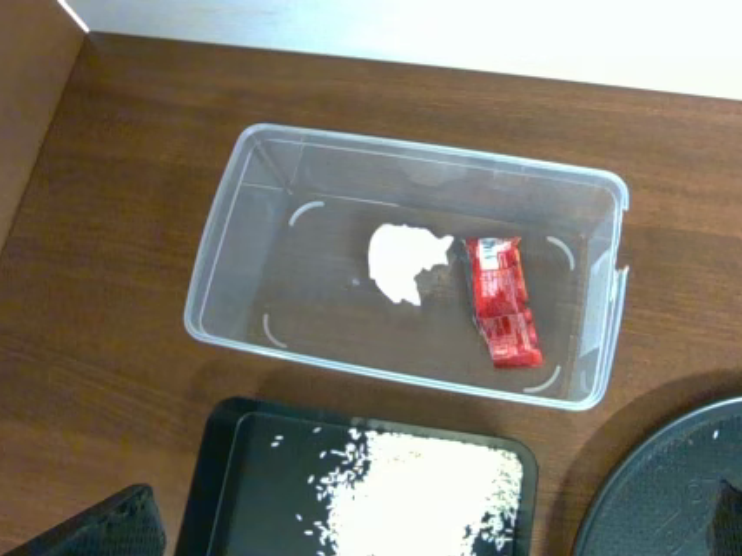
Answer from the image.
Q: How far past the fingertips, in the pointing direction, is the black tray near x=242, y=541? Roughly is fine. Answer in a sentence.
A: The black tray near x=242, y=541 lies ahead of the gripper tips, along the gripper axis, by 0.27 m.
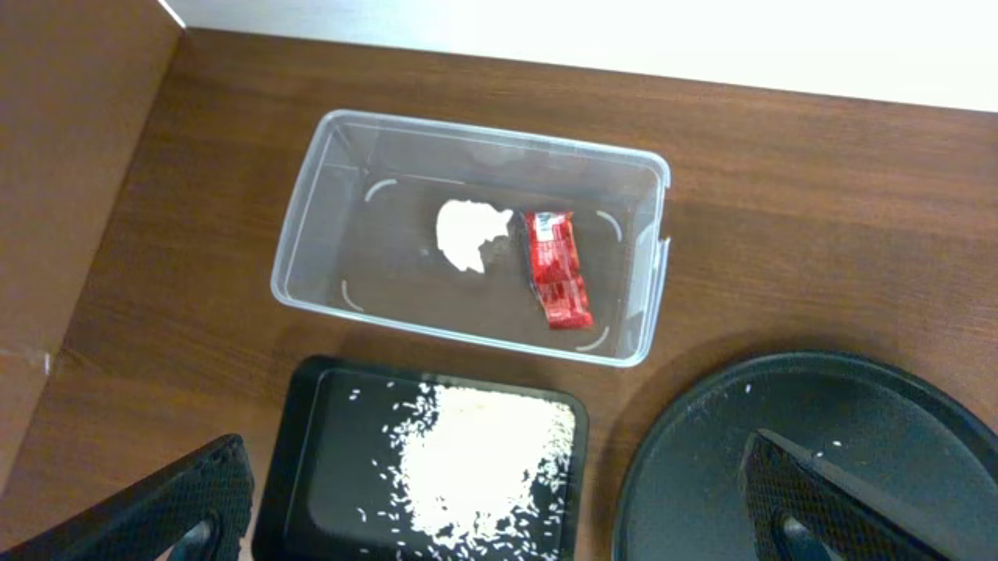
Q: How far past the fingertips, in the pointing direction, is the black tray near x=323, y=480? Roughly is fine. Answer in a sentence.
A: The black tray near x=323, y=480 lies ahead of the gripper tips, along the gripper axis, by 0.27 m.
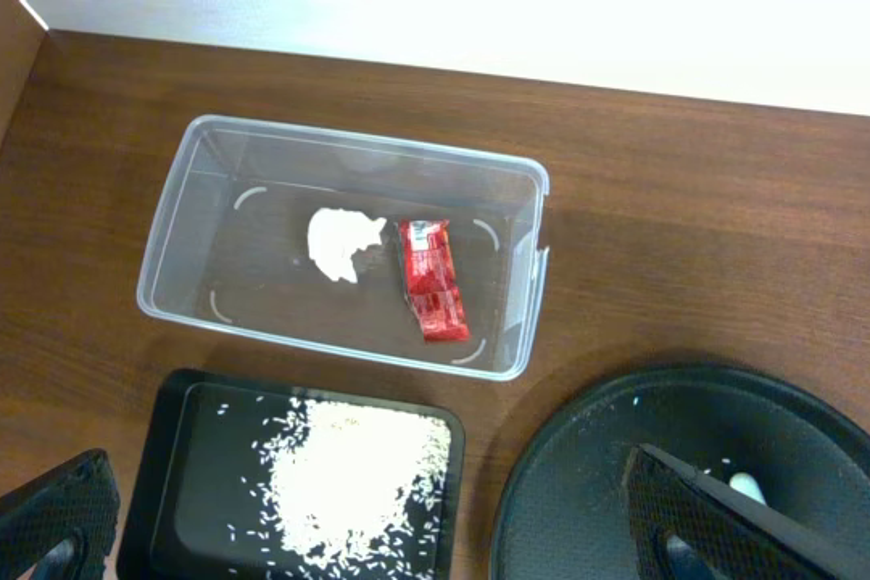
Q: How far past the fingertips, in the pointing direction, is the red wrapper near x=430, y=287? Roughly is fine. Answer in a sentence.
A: The red wrapper near x=430, y=287 lies ahead of the gripper tips, along the gripper axis, by 0.38 m.
